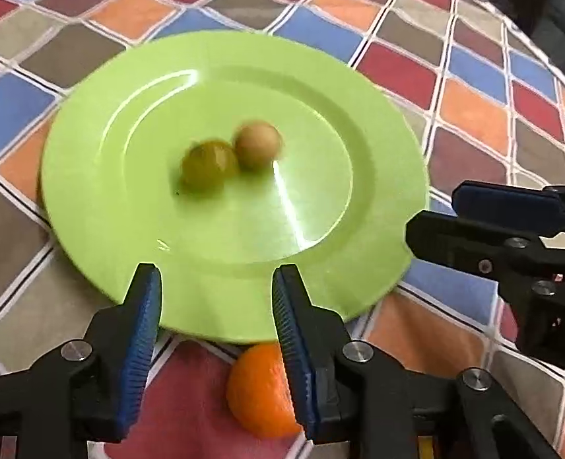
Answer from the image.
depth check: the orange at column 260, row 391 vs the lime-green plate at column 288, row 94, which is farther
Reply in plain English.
Out of the orange at column 260, row 391 and the lime-green plate at column 288, row 94, the one further from the camera is the lime-green plate.
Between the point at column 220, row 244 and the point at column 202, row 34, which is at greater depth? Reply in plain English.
Ranking the point at column 220, row 244 and the point at column 202, row 34 by depth, the farther comes out as the point at column 202, row 34.
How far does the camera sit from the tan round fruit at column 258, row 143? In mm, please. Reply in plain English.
Seen from the camera, the tan round fruit at column 258, row 143 lies at a depth of 219 mm.
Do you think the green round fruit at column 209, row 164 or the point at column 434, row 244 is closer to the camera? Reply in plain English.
From the camera's viewpoint, the closer of the green round fruit at column 209, row 164 and the point at column 434, row 244 is the point at column 434, row 244.
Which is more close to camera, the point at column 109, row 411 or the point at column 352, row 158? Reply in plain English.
Weighing the point at column 109, row 411 against the point at column 352, row 158 for camera distance, the nearer is the point at column 109, row 411.
